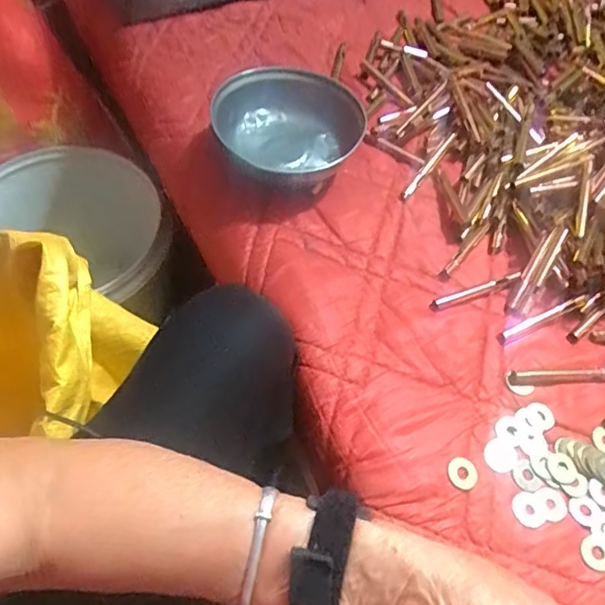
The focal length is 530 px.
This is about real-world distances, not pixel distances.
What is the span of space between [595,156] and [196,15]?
47.8cm

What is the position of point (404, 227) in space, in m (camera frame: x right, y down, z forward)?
(0.096, -0.071, 0.495)

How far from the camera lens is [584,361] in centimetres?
43.8

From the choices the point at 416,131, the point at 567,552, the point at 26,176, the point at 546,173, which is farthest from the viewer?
the point at 26,176

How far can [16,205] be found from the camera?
787 mm

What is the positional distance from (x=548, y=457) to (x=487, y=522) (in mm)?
71

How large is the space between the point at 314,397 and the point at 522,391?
0.165m

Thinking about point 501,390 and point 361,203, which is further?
point 361,203

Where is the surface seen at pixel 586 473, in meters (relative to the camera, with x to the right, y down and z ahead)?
(0.207, 0.124, 0.383)

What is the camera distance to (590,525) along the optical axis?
0.364 metres

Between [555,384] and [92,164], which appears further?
[92,164]

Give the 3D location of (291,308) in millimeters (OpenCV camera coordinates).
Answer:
(-9, 5, 428)

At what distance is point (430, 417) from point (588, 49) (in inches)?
20.45

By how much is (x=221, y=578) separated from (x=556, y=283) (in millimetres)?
362

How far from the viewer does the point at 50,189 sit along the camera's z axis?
0.803m

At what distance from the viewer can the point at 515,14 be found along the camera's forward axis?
68.2 cm

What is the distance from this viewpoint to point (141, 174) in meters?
0.844

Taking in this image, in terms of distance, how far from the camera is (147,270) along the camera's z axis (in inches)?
26.67

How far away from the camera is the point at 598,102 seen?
57.4 cm

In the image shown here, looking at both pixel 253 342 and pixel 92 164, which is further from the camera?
pixel 92 164

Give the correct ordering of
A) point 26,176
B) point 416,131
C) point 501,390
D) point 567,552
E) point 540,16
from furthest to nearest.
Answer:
point 26,176, point 540,16, point 416,131, point 501,390, point 567,552

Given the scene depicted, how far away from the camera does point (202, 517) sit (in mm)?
277

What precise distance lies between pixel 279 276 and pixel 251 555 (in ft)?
0.761
